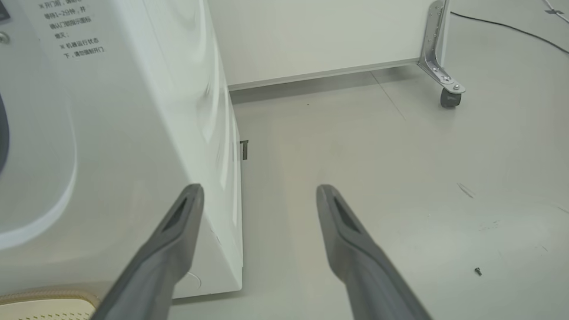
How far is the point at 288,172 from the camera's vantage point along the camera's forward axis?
2.101 ft

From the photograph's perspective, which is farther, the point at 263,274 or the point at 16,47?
the point at 263,274

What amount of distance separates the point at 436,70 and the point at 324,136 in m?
0.349

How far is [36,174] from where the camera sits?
24.3 centimetres

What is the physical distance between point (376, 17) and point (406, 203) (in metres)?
0.462

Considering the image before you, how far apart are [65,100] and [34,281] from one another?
0.987 feet

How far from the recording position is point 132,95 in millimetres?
193

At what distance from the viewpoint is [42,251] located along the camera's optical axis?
29.1cm

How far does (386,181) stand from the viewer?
607 mm

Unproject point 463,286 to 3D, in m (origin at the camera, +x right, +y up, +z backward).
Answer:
(0.257, -0.183, -0.445)

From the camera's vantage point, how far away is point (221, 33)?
28.05 inches

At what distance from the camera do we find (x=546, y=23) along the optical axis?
1.085 m

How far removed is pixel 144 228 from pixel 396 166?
513mm

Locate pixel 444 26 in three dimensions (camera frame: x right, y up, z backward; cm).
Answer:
(39.7, 33.3, -77.8)

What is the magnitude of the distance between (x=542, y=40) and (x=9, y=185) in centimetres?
137.7

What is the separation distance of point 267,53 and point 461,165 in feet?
1.680

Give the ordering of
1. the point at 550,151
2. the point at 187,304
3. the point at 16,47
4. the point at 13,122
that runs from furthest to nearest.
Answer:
1. the point at 550,151
2. the point at 187,304
3. the point at 13,122
4. the point at 16,47

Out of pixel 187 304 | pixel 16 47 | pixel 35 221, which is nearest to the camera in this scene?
pixel 16 47

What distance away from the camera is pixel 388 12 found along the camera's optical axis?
73.6 centimetres

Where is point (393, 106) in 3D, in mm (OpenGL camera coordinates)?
(278, 137, -798)

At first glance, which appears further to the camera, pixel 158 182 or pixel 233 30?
pixel 233 30

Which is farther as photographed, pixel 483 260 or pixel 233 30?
pixel 233 30

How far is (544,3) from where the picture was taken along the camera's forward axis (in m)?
1.222
